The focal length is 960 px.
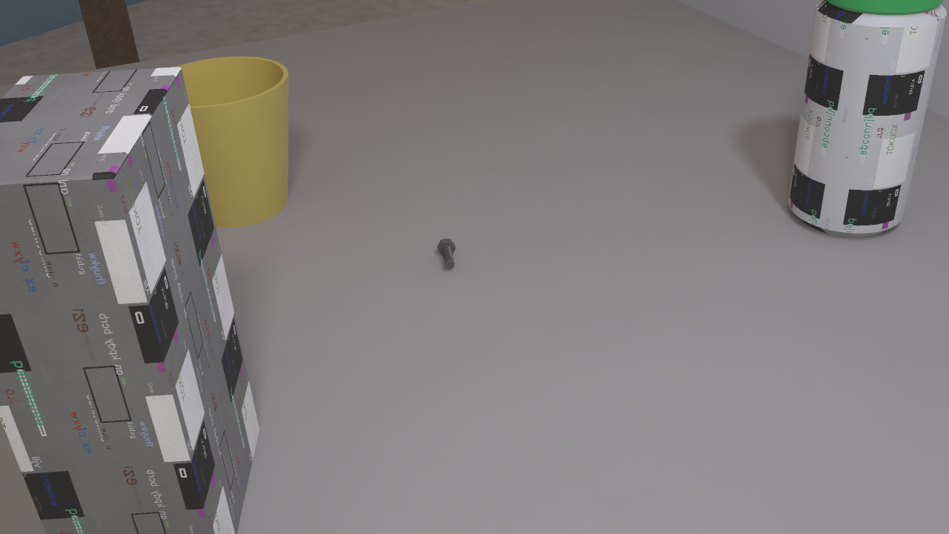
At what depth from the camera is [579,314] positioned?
51.6cm

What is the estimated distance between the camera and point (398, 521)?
39.5cm

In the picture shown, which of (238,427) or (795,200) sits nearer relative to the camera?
(238,427)

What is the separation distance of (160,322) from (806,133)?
1.304 ft

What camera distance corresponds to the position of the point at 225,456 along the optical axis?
0.382 m

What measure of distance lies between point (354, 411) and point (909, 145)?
0.342m

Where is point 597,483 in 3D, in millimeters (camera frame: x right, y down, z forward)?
(53, 92, 408)

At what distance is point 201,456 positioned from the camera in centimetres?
34.8

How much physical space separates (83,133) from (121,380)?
8.1 centimetres

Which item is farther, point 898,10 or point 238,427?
point 898,10

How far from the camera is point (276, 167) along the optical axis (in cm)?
61.2

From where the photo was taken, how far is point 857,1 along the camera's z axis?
0.503 m

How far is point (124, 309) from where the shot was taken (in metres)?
0.301

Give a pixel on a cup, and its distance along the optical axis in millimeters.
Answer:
[241,135], 579 millimeters

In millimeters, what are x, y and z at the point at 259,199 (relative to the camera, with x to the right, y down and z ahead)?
(-137, -43, 613)

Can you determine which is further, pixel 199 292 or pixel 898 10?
pixel 898 10

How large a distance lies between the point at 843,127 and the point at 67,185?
0.418 meters

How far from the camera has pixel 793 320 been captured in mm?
502
